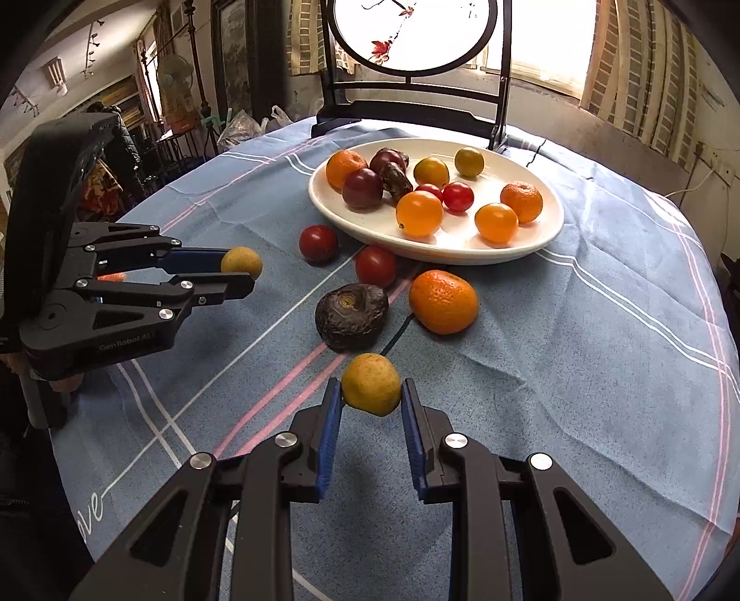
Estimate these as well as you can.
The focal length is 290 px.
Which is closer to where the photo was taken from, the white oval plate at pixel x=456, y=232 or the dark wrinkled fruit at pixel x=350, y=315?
The dark wrinkled fruit sits closer.
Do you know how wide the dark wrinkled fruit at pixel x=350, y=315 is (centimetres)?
That'd be about 4.1 centimetres.
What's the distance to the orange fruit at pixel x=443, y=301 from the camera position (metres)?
The orange fruit at pixel x=443, y=301 sits about 0.157 metres away.
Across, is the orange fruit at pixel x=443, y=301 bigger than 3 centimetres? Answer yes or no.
yes
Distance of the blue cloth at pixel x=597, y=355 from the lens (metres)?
I'd estimate 0.155 metres.
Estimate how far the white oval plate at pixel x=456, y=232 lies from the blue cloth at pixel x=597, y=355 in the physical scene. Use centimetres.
Best guess: 15.4 centimetres.
